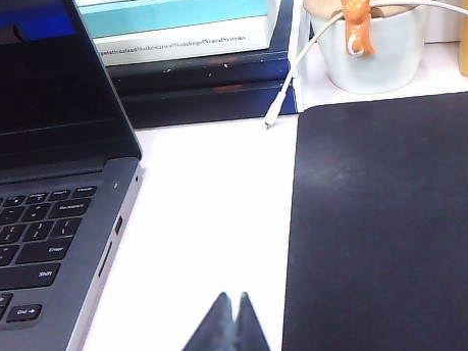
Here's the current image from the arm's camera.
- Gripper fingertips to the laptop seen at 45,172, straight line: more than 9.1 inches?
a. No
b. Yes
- b. Yes
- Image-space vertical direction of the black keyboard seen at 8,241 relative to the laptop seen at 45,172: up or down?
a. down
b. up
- a. down
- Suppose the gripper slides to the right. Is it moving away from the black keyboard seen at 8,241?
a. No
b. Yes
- b. Yes
